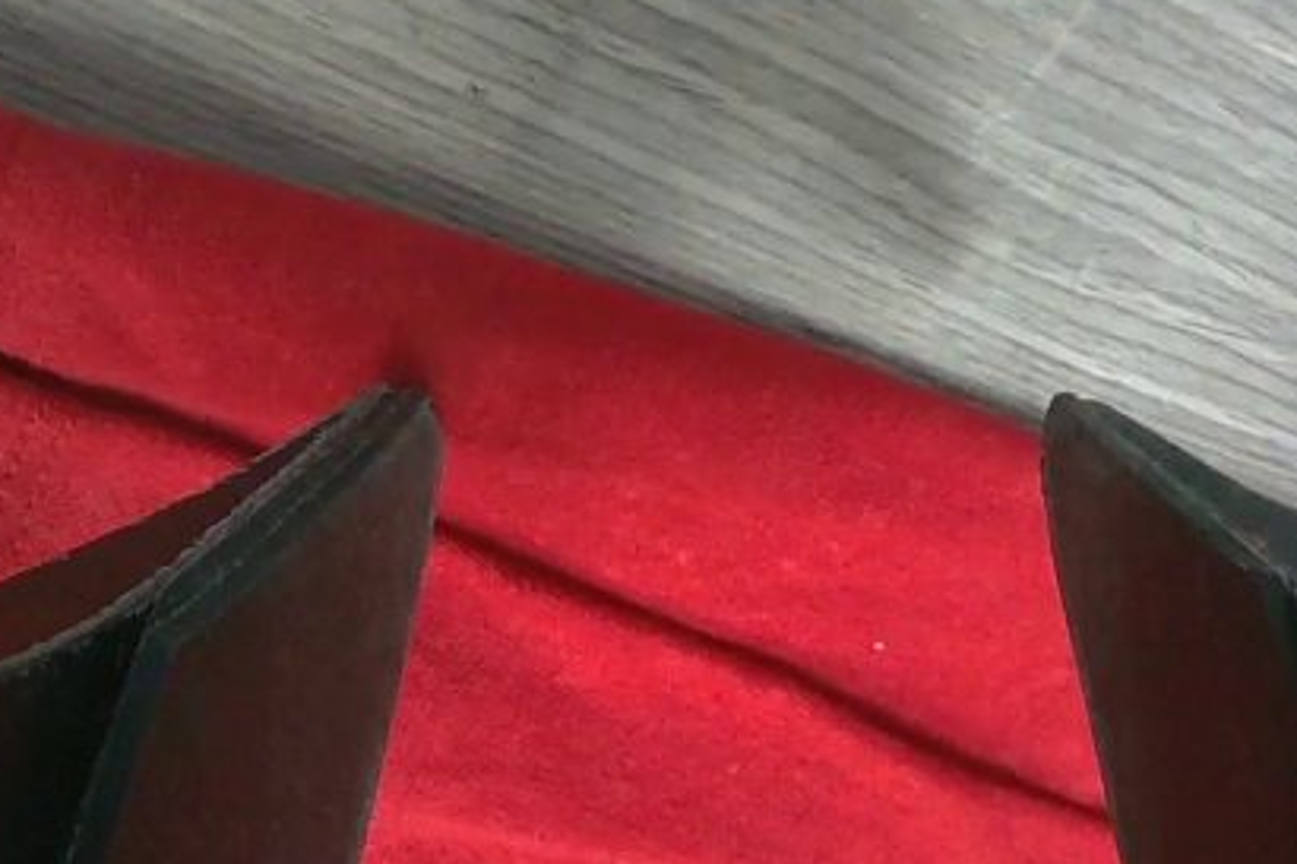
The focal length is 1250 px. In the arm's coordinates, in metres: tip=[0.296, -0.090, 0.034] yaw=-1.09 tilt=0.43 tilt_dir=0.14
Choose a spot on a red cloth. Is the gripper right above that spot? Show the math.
Red cloth: pixel (744, 754)
Going straight down, the gripper lands at: (721, 360)
Offset right in the image ≈ 0.003 m
Offset up in the image ≈ -0.072 m
Image right, in the arm's axes = (cos(yaw), sin(yaw)) = (cos(-1.09), sin(-1.09)) = (0.462, -0.887)
Image up, in the arm's axes = (-sin(yaw), cos(yaw)) = (0.887, 0.462)
Move = offset right × image right + offset up × image up = 0.003 × (0.462, -0.887) + (-0.072) × (0.887, 0.462) = (-0.062, -0.036) m
New position = tip + move = (0.296, -0.090) + (-0.062, -0.036) = (0.234, -0.126) m
Length of the move = √((-0.062)² + (-0.036)²) = 0.072 m
Lined up (within 0.02 m)? 0.072 ≥ 0.02, so no
